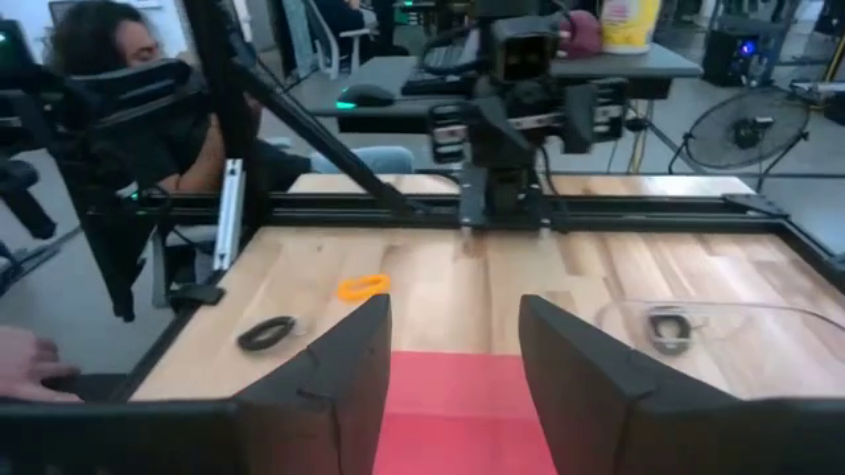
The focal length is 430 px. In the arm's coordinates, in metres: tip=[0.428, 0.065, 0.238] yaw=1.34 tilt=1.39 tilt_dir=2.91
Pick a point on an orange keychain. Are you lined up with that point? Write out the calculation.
Orange keychain: at (357, 289)
Where the gripper would land, going straight down: below the image
Gap right in the image ≈ -0.090 m
Gap up in the image ≈ 0.315 m
Image right, in the arm's axes = (cos(yaw), sin(yaw)) = (cos(1.34), sin(1.34)) = (0.229, 0.973)
Image up, in the arm's axes = (-sin(yaw), cos(yaw)) = (-0.973, 0.229)
Move = gap right * image right + gap up * image up = -0.090 * (0.229, 0.973) + 0.315 * (-0.973, 0.229) = (-0.327, -0.015) m
Target = tip + move = (0.428, 0.065) + (-0.327, -0.015) = (0.101, 0.050) m
Length of the move = sqrt((-0.327)^2 + (-0.015)^2) = 0.327 m
Lined up (within 0.02 m)? 0.327 >= 0.02, so no
